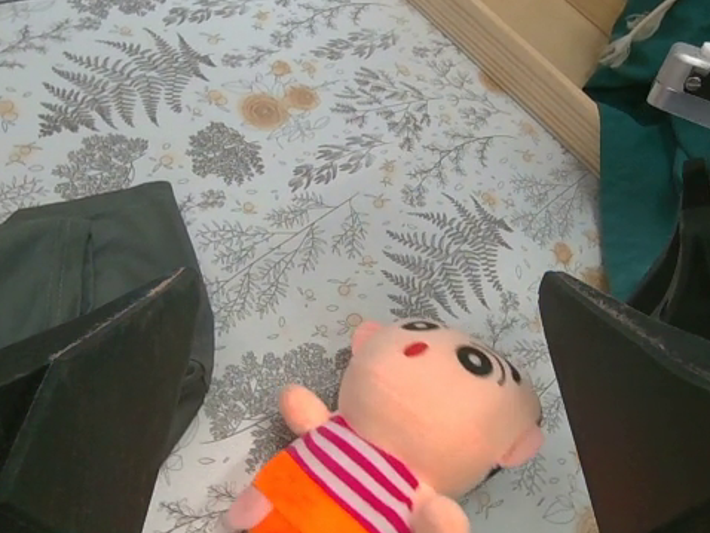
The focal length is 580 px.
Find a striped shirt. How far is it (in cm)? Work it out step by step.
Pixel: (361, 475)
Edges: (315, 429), (410, 523)
Apparent span = √((410 - 315)² + (523 - 429)²) = 134 px
True span ≈ 6.7 cm
Depth = focal length × true span / apparent span = 580 × 6.7 / 134 = 29.0 cm
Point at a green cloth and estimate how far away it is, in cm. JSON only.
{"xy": [648, 144], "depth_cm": 54.5}
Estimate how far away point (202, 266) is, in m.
0.406
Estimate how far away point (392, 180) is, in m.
0.503
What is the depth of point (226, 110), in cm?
48.9
